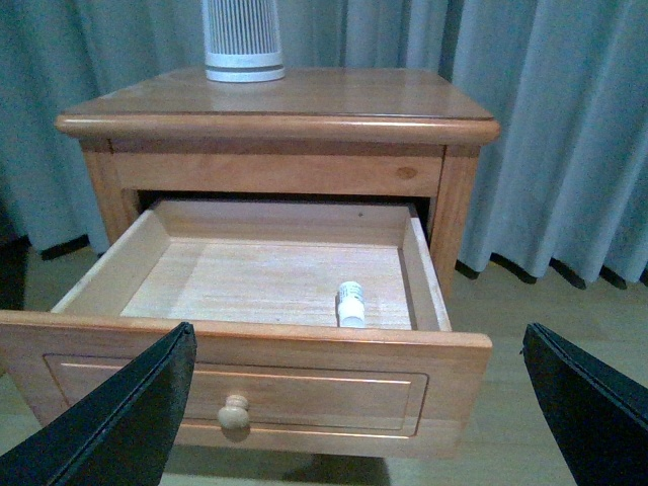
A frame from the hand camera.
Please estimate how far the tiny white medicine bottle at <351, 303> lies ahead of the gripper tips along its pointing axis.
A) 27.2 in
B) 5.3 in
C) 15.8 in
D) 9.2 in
D
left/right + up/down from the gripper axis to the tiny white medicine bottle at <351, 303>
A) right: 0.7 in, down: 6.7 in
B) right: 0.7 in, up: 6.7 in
A
